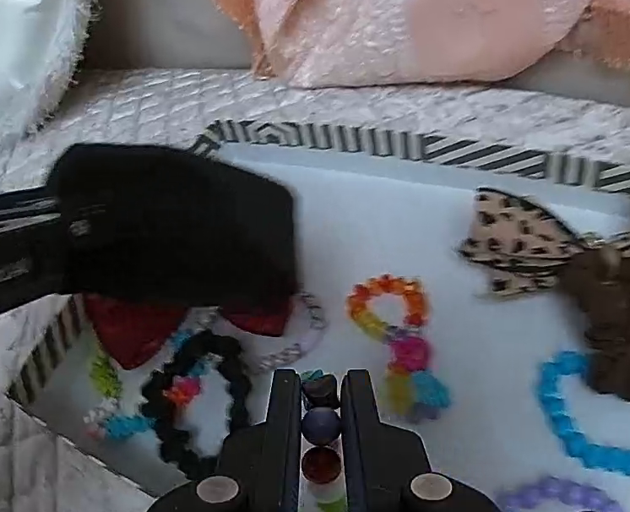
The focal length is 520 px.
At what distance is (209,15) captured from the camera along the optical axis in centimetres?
50.0

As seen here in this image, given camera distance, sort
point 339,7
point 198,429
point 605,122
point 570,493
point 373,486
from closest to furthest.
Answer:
point 373,486 → point 570,493 → point 198,429 → point 605,122 → point 339,7

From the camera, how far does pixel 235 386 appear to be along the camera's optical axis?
0.726 ft

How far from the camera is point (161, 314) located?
264 millimetres

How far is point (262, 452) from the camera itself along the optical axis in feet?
0.295

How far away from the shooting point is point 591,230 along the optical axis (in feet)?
0.854

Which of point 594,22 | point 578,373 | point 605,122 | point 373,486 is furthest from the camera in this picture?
point 605,122

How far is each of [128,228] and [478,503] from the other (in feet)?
0.456

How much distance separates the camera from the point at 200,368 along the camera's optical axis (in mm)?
252

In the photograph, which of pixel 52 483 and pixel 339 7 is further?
pixel 339 7

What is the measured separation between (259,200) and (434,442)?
0.403 ft

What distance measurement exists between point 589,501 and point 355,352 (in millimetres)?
128

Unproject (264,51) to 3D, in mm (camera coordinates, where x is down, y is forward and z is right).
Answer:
(-186, 447, -45)

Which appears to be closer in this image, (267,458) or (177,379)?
(267,458)

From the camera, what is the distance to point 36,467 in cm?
23.5

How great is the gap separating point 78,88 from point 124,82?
63mm

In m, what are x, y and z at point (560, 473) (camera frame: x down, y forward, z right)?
(0.089, 0.183, 0.100)

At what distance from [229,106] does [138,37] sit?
0.732 feet

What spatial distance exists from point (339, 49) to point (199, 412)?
0.296 meters

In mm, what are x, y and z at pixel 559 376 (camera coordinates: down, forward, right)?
(53, 208, 108)

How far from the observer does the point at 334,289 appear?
0.273m

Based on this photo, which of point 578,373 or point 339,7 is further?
point 339,7

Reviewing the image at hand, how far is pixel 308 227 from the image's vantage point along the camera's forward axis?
0.308m
